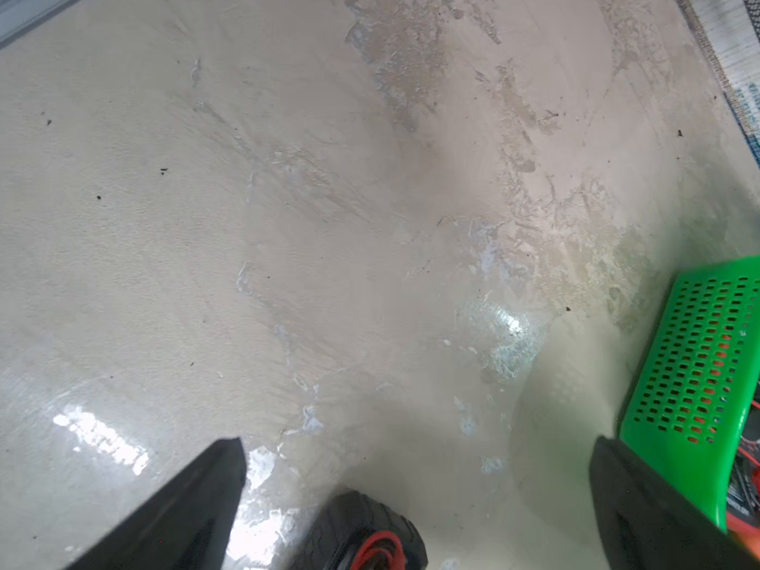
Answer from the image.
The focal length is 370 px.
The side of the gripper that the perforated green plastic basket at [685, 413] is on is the right.
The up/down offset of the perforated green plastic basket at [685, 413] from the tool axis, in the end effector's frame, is 14cm down.
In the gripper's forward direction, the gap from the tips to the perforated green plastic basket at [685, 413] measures 13cm.
